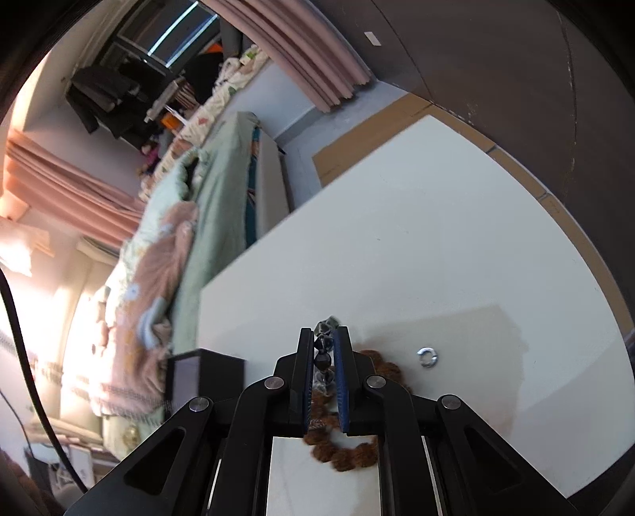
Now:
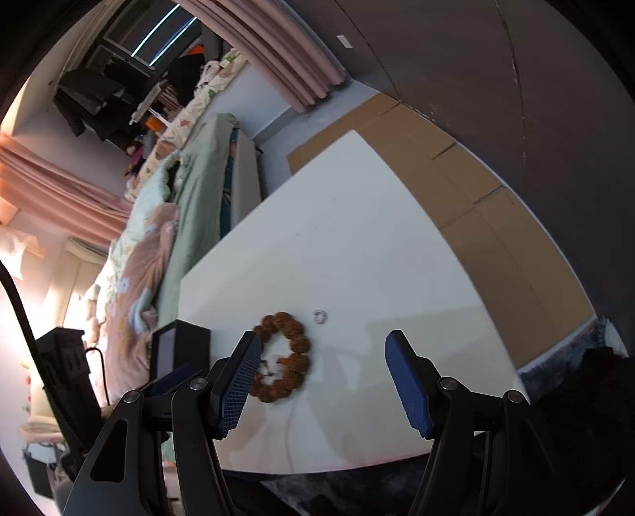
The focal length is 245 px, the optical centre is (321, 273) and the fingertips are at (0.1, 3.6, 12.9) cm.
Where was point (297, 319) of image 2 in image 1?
[393, 361]
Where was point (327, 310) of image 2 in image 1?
[439, 348]
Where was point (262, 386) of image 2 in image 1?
[333, 446]
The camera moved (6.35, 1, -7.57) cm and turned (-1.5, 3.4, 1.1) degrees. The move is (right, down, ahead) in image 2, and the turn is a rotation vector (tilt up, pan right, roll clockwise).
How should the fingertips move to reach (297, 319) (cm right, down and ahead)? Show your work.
Same point in image 1: (393, 361)
Lens distortion: small
Corrected for the turn = (393, 361) rotated by (1.5, -3.4, -1.1) degrees = (378, 351)
Shift in x = 378 - 297 = 81 px
Pixels from centre = 378 - 321 = 57 px
Depth = (focal length * move right - pixels from centre * move ahead) / shift = (245 * 6.35 - 57 * (-7.57)) / 81 = (1555.75 - (-431.49)) / 81 = 1987.24 / 81 = 24.5 cm
Right of the camera: about -2.4 cm
Down from the camera: about 4.8 cm
Offset = (right, down, depth) - fingertips = (-2.4, 4.8, 24.5) - (0.1, 3.6, 12.9) = (-2.5, 1.2, 11.6) cm
Between the fingers? no
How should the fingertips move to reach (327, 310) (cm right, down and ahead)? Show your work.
Same point in image 1: (439, 348)
Lens distortion: too large to triangulate
Depth by eye: about 22.2 cm
Right of the camera = (x - centre x) * depth / focal length = (327 - 321) * 22.2 / 245 = 0.5 cm
Down from the camera = (y - centre y) * depth / focal length = (310 - 273) * 22.2 / 245 = 3.4 cm
Offset = (right, down, depth) - fingertips = (0.5, 3.4, 22.2) - (0.1, 3.6, 12.9) = (0.4, -0.2, 9.3) cm
Between the fingers? no
